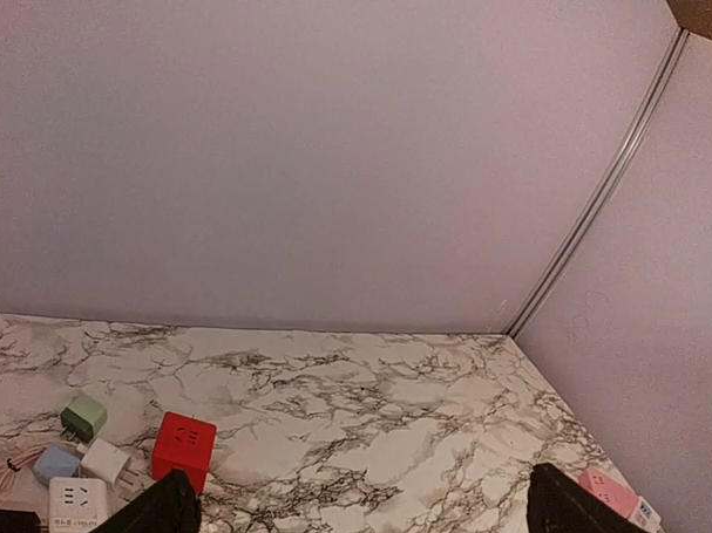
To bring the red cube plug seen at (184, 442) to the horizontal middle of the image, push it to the right.
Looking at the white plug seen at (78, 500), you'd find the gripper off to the right in this shot.
